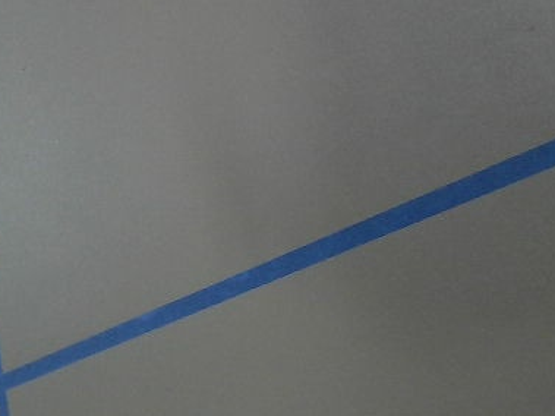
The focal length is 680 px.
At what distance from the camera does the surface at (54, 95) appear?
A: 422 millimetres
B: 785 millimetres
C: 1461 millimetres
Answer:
A
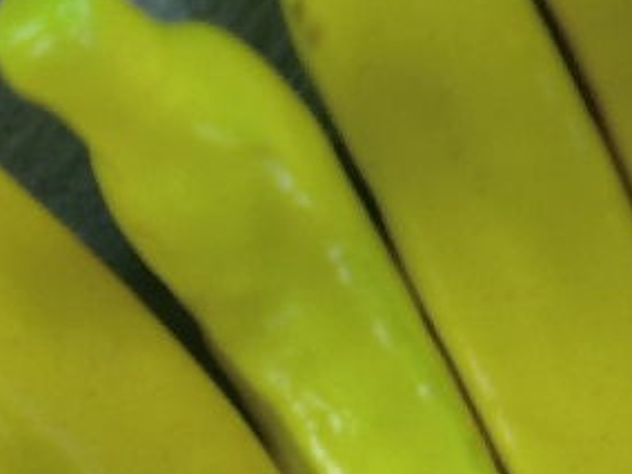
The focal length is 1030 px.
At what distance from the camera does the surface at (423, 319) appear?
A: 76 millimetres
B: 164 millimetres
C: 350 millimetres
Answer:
B
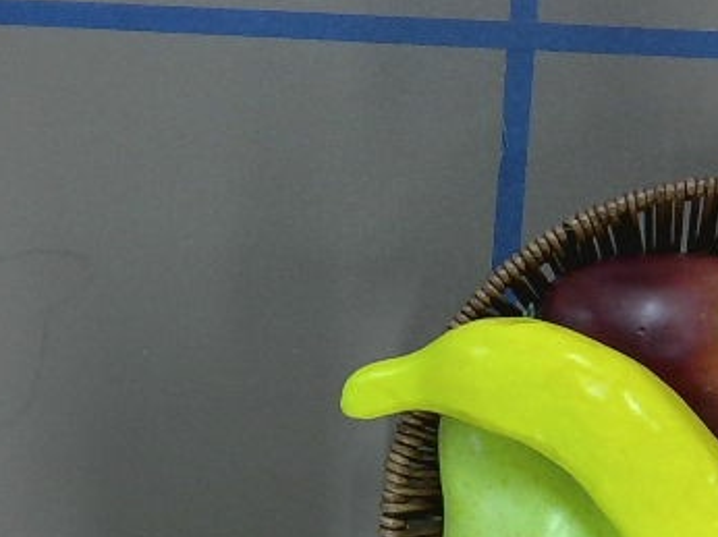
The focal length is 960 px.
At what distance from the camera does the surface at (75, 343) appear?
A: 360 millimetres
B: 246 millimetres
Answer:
A
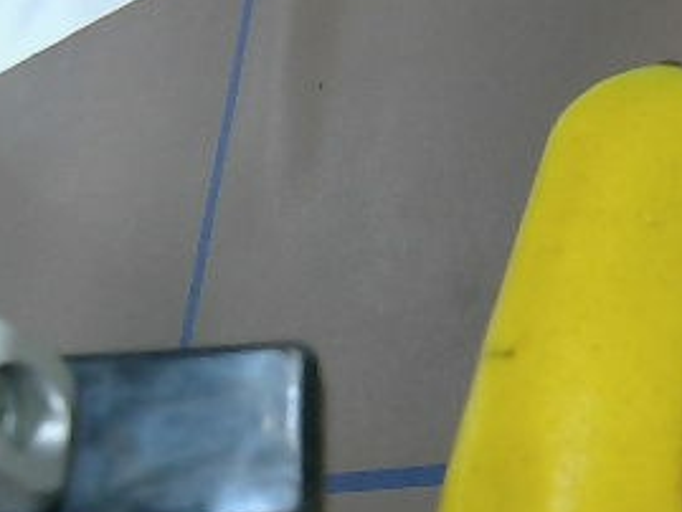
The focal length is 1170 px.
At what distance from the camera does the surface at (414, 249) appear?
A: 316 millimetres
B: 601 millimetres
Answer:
B
